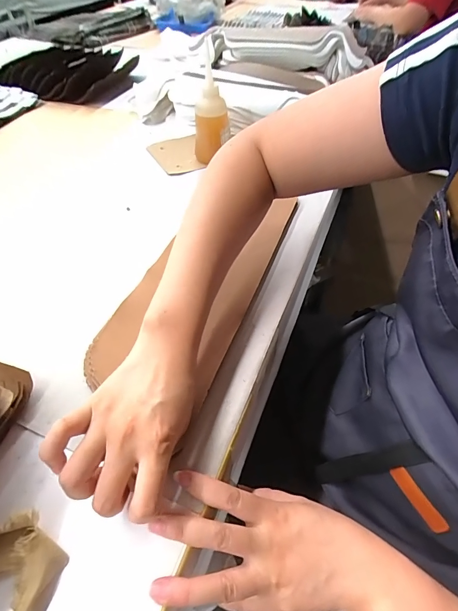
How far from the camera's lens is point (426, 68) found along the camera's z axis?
227 mm

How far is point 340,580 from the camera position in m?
0.243

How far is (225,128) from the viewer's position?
1.837 ft

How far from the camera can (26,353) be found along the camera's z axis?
2.620ft

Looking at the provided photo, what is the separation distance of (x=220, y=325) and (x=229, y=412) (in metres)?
0.095

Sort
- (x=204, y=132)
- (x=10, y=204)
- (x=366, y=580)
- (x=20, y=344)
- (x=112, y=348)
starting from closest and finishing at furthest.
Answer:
(x=366, y=580)
(x=112, y=348)
(x=204, y=132)
(x=10, y=204)
(x=20, y=344)

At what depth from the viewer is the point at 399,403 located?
352mm

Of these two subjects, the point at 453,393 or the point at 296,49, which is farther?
the point at 296,49

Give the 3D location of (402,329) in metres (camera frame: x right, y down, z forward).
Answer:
(0.191, 0.027, 0.367)

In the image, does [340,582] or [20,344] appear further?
[20,344]

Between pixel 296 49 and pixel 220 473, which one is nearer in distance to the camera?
pixel 220 473

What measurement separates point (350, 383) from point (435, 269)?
246 millimetres

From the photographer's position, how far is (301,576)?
0.795 ft

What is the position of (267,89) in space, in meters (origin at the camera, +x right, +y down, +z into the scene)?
(0.073, -0.405, 0.625)

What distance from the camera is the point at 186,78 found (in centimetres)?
64.8

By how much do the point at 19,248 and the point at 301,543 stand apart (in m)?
0.748

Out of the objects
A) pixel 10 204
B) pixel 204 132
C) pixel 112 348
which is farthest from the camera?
pixel 10 204

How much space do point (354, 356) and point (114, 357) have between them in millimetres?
332

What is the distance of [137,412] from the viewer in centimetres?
24.0

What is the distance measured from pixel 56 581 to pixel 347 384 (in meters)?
0.379

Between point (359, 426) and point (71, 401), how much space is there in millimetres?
334

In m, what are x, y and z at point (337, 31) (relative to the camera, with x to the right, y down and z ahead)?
(0.233, -0.589, 0.715)

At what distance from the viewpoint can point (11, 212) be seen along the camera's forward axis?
2.180ft
